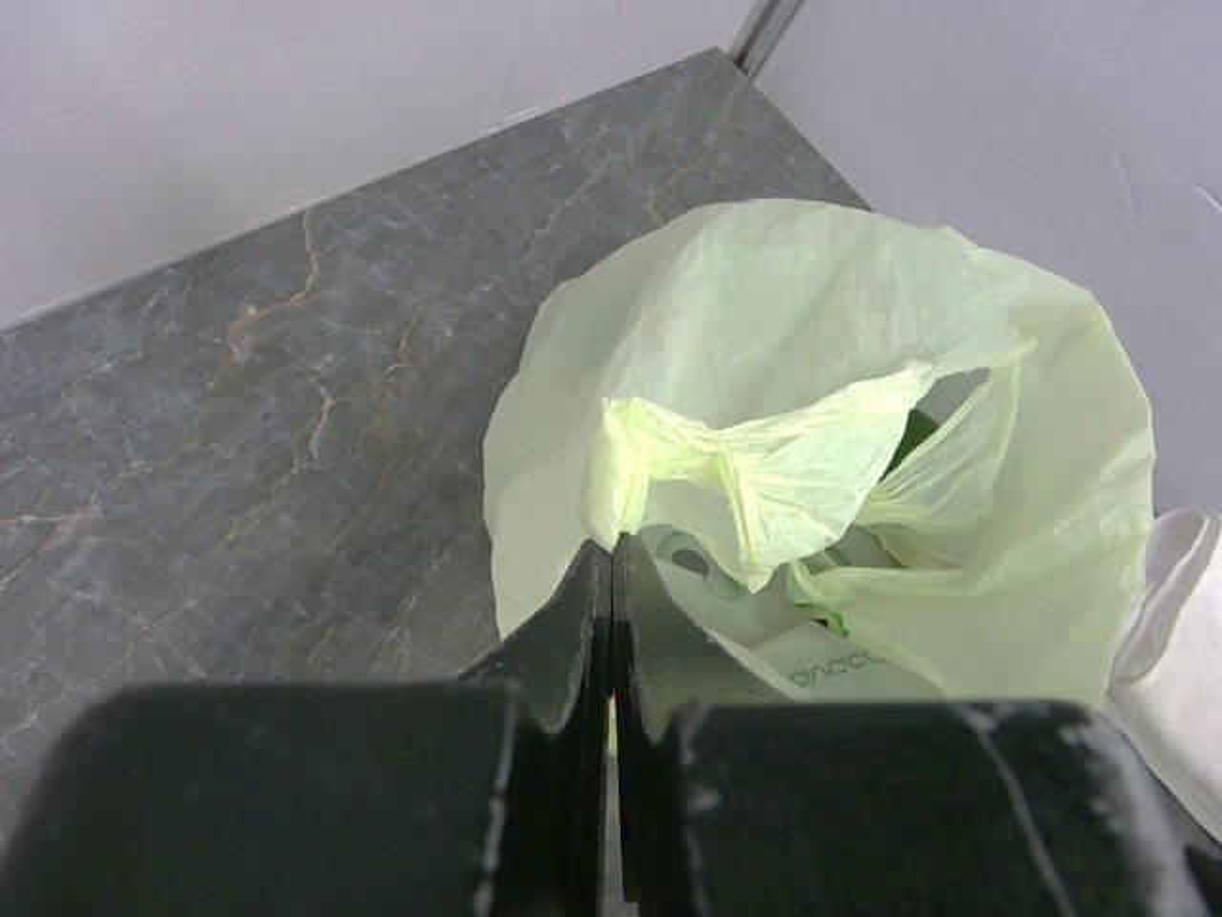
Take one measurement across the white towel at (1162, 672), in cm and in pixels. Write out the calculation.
True size: about 20.0 cm
Edge pixels: (1162, 518), (1162, 780)
Apparent size = 780 - 518 = 262 px
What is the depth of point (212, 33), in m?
0.311
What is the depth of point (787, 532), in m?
0.192
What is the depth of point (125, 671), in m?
0.313
